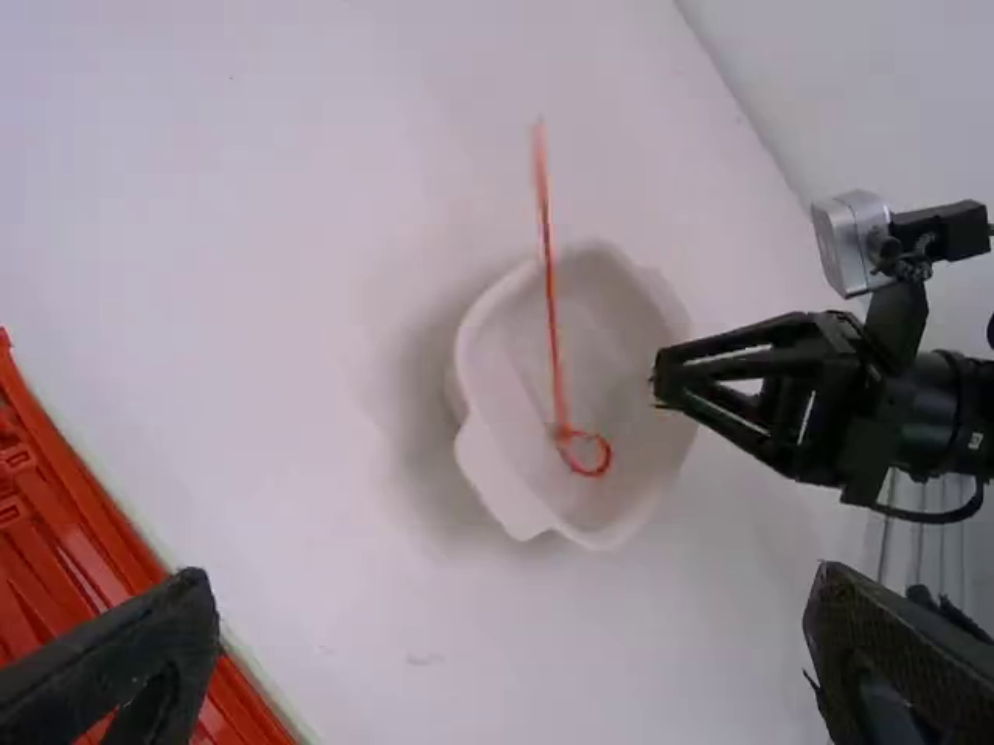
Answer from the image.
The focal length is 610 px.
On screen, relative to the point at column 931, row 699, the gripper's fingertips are higher.
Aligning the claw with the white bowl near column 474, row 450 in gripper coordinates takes 1.6 centimetres to the left and 7.3 centimetres down.
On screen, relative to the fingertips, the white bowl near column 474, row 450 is higher.
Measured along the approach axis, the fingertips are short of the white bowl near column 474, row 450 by 15.5 centimetres.
